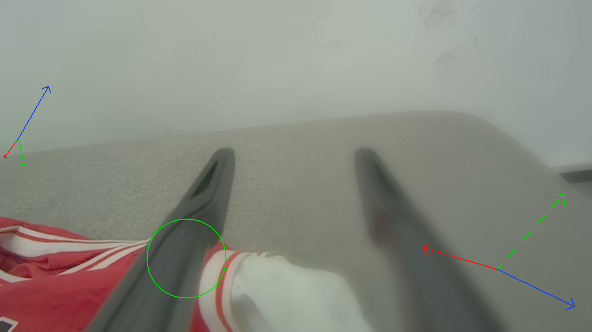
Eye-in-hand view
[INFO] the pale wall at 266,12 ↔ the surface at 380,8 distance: 20.1 centimetres
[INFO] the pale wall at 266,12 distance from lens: 50.6 centimetres
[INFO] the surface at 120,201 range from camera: 32.4 centimetres
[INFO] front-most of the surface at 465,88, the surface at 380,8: the surface at 380,8
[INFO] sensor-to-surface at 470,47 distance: 55.7 centimetres
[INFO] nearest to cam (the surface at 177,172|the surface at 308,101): the surface at 177,172
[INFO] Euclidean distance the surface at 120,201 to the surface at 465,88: 63.6 centimetres
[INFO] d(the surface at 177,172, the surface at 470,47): 56.3 centimetres
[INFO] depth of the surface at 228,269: 16.5 centimetres
